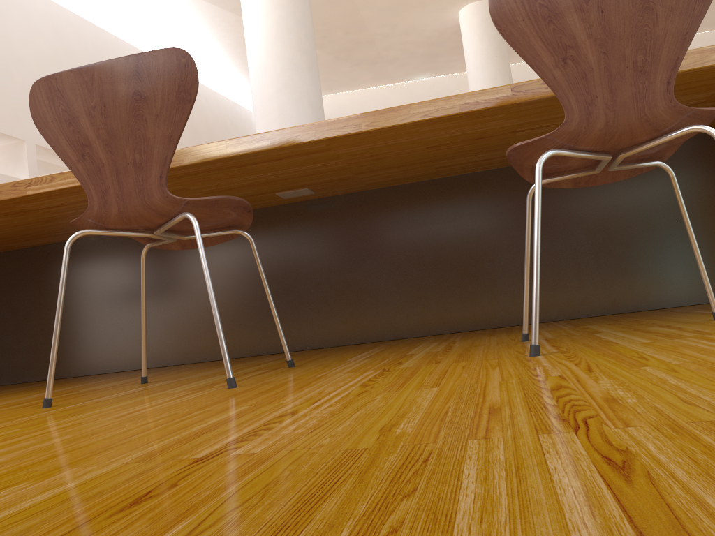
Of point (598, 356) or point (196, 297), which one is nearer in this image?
point (598, 356)

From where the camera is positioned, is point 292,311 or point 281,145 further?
point 292,311

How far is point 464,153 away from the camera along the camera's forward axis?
75.3 inches

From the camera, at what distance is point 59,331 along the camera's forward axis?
1287 millimetres

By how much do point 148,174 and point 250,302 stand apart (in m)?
1.13

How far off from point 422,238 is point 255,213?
65cm

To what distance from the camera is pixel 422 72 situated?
7710 millimetres

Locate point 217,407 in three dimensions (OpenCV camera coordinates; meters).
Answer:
(-0.20, 0.20, 0.90)

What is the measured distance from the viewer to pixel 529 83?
1.47m

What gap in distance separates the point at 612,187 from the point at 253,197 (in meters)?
1.23

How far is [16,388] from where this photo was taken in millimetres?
2216

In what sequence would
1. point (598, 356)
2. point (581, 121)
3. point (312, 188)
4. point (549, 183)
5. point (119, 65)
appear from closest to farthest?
point (598, 356) < point (581, 121) < point (119, 65) < point (549, 183) < point (312, 188)

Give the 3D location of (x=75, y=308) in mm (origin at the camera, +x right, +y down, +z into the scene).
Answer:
(-1148, 166, 2523)

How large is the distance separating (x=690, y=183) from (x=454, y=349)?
116 cm

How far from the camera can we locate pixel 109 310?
2490mm

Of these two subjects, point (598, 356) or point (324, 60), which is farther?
point (324, 60)

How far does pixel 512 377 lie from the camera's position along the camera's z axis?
2.70 ft

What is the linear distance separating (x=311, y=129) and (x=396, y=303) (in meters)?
0.86

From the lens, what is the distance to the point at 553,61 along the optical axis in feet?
3.62

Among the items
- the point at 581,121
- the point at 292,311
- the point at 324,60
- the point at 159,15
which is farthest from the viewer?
the point at 324,60

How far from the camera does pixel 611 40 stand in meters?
1.07

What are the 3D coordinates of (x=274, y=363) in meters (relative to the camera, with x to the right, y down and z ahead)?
(-0.24, 0.27, 1.78)

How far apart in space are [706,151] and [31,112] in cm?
198
